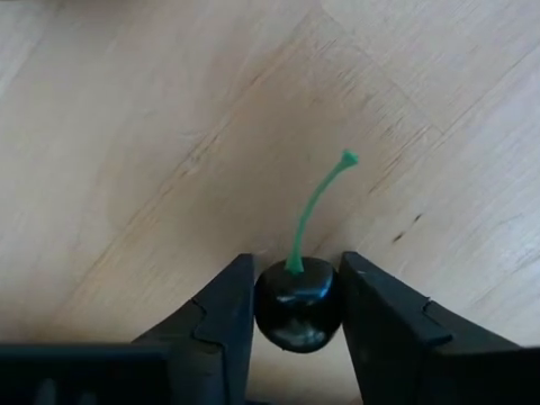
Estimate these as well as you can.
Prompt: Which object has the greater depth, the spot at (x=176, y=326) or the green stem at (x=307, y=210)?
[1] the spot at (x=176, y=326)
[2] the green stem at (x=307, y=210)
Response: 2

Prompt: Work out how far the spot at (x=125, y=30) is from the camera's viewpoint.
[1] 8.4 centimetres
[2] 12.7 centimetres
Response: 1

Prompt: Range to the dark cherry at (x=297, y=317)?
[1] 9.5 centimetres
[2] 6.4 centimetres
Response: 1

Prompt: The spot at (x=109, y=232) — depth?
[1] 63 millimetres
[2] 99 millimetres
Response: 2

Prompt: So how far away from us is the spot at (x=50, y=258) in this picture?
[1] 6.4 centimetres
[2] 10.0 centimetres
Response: 2

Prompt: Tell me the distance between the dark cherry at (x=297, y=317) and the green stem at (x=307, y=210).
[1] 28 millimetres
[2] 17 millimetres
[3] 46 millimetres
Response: 1

